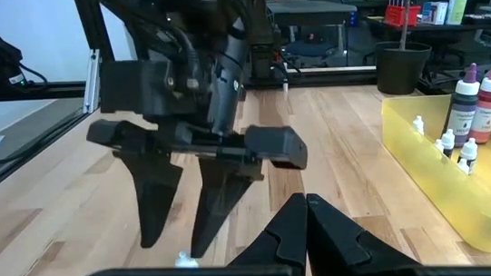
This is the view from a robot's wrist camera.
If the image centre were the origin and the x-axis pointed left, would the small bottle at (x=469, y=148)'s x value be positive or negative?
Negative.
To reach the small bottle at (x=469, y=148) from the image centre, should the gripper move towards or away from the image's right edge?
Towards.
